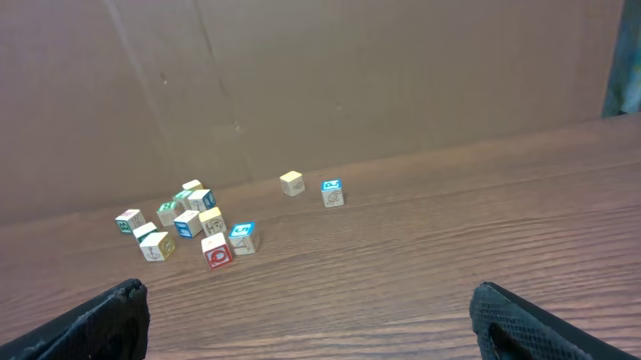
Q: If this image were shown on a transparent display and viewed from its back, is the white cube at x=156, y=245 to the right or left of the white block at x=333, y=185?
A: right
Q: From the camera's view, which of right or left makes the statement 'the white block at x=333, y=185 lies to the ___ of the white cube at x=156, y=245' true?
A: right
